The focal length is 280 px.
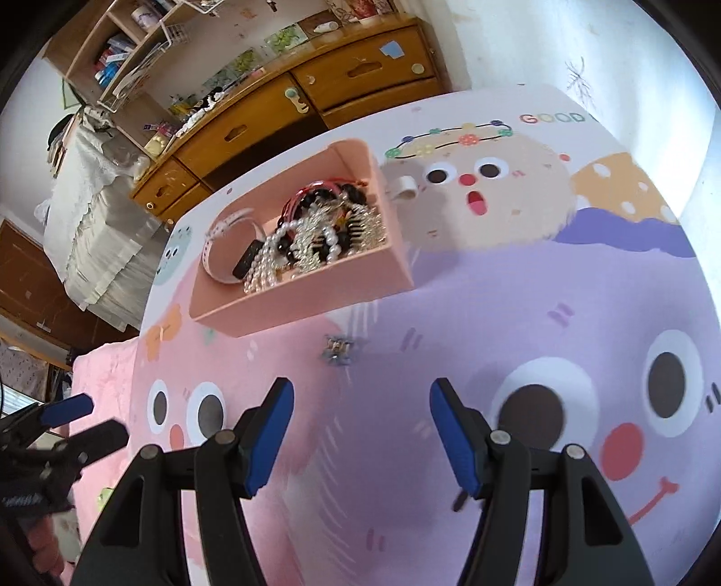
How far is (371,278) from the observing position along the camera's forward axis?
16.2 centimetres

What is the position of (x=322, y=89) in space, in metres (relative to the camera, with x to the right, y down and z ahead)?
(-0.101, -0.576, 0.543)

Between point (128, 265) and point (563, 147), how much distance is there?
64.38 inches

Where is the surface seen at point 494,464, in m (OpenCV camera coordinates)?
(0.039, 0.045, 0.065)

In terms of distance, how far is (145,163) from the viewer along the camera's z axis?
0.720 m

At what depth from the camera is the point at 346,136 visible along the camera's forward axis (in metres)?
0.288

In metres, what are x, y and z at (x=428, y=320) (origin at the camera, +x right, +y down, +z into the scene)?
(0.041, 0.006, 0.165)

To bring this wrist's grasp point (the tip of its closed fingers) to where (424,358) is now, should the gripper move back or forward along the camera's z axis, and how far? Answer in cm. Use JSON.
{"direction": "forward", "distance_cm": 2.8}

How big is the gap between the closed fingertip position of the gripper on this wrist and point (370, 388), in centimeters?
3.6

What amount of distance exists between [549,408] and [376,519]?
11.7cm

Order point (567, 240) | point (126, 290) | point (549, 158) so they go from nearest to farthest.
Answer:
point (567, 240)
point (549, 158)
point (126, 290)

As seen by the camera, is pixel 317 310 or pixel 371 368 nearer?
pixel 371 368

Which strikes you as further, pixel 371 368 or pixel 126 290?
pixel 126 290

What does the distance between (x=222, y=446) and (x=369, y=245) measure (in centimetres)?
16.1

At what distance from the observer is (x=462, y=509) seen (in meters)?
0.113

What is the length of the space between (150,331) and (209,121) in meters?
0.655

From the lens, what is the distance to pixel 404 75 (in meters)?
0.506

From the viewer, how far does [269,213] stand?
0.260 meters

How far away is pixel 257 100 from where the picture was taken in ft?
1.801

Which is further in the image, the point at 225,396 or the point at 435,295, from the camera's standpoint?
the point at 225,396

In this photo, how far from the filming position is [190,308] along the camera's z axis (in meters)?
0.201

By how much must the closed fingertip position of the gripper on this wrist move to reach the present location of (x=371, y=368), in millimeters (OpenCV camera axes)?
(5, -1, 39)

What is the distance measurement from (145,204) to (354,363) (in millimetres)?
1194

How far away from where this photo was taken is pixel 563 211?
5.90 inches

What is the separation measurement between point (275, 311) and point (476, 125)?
0.260 metres

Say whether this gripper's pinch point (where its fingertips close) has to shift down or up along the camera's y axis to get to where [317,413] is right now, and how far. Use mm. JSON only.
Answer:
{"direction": "down", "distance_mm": 31}

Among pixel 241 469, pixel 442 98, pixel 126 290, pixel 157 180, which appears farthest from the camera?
pixel 126 290
